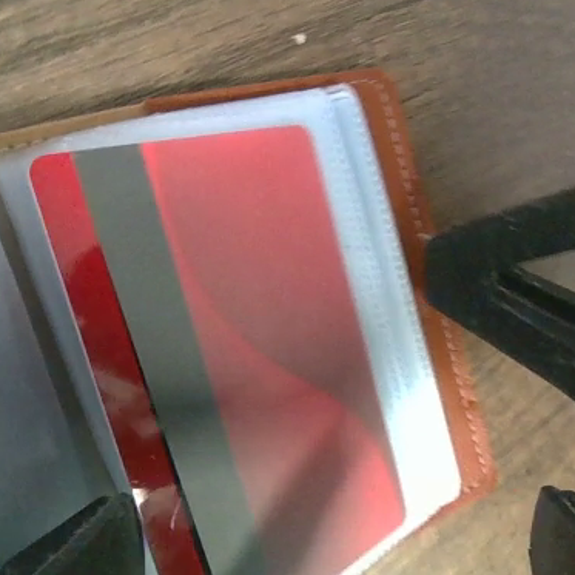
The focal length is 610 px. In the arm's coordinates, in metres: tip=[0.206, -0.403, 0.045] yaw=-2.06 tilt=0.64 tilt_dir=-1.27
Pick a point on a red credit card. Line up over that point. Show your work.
Red credit card: at (196, 242)
Where the gripper would land: (282, 491)
Offset right in the picture ~ -0.016 m
Offset up in the picture ~ 0.047 m
Picture right, in the arm's axes = (cos(yaw), sin(yaw)) = (cos(-2.06), sin(-2.06)) = (-0.470, -0.883)
Picture up, in the arm's axes = (-sin(yaw), cos(yaw)) = (0.883, -0.470)
Move = offset right * picture right + offset up * picture up = -0.016 * (-0.470, -0.883) + 0.047 * (0.883, -0.470) = (0.049, -0.008) m
New position = tip + move = (0.206, -0.403) + (0.049, -0.008) = (0.255, -0.411) m
Distance to move = sqrt(0.049**2 + (-0.008)**2) = 0.050 m
Lined up before the move (within 0.02 m)? 0.050 >= 0.02, so no
